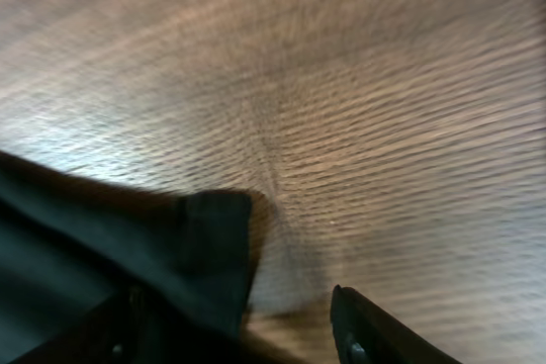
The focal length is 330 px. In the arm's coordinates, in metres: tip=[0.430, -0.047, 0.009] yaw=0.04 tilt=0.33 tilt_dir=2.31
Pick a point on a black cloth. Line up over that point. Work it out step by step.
Black cloth: at (29, 254)
Going straight down, the gripper lands at: (249, 275)
Error right in the picture ≈ -0.090 m
Error up in the picture ≈ -0.002 m
Picture right, in the arm's axes = (cos(yaw), sin(yaw)) = (cos(0.04), sin(0.04)) = (0.999, 0.040)
Picture up, in the arm's axes = (-sin(yaw), cos(yaw)) = (-0.040, 0.999)
Move = error right * picture right + error up * picture up = -0.090 * (0.999, 0.040) + (-0.002) * (-0.040, 0.999) = (-0.090, -0.006) m
Goal = tip + move = (0.430, -0.047) + (-0.090, -0.006) = (0.340, -0.053) m
Distance to move = sqrt((-0.090)^2 + (-0.006)^2) = 0.090 m
Already lined up (within 0.02 m)? 0.090 >= 0.02, so no
